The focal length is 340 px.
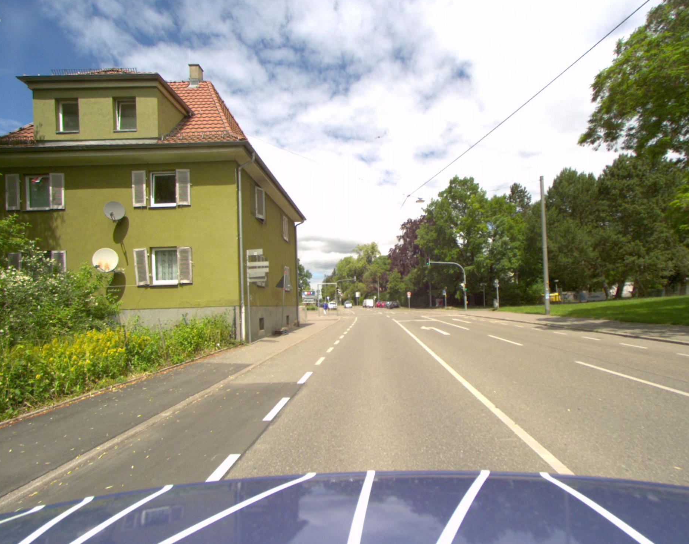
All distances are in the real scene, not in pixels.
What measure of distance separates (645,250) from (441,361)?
36227mm

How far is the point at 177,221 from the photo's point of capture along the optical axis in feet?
41.0

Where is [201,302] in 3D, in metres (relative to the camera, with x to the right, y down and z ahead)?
(-4.91, 1.10, 12.17)

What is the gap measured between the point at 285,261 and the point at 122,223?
24.9 ft

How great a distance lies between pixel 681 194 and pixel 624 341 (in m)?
5.78

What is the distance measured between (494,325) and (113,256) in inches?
727

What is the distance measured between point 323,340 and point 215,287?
4.93 m

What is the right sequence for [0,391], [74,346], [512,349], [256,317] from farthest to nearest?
1. [256,317]
2. [512,349]
3. [74,346]
4. [0,391]

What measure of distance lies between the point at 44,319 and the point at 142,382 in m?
2.79

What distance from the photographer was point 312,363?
9.27 m

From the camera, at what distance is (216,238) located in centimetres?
1234

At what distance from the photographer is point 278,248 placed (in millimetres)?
17348

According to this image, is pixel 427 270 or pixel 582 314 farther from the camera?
pixel 427 270

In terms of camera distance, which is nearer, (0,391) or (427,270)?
(0,391)

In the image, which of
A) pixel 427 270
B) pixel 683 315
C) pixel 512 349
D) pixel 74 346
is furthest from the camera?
pixel 427 270

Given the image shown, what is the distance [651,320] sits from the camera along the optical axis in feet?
47.6

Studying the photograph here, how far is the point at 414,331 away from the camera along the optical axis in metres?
16.5

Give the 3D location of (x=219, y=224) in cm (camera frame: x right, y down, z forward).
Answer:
(-431, -159, 1239)

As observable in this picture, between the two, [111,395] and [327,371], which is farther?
[327,371]

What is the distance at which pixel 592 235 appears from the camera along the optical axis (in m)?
34.5

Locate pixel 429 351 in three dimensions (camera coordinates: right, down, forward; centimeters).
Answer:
(267, 247, 1014)

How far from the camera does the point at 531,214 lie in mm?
38256

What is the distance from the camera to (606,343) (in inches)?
420
